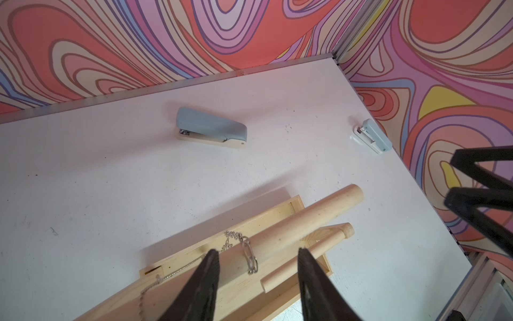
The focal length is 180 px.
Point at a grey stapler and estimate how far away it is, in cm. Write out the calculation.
Position in the image: (202, 127)
Edges: (176, 122), (247, 133)
Apparent size = √((247 − 176)² + (133 − 122)²) = 72 px
Physical size ≈ 14.4 cm
Depth = focal length × physical size ÷ apparent size = 180 × 14.4 ÷ 72 = 36.0 cm
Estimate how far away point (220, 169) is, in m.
0.395
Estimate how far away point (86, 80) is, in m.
0.360
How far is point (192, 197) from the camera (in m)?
0.360
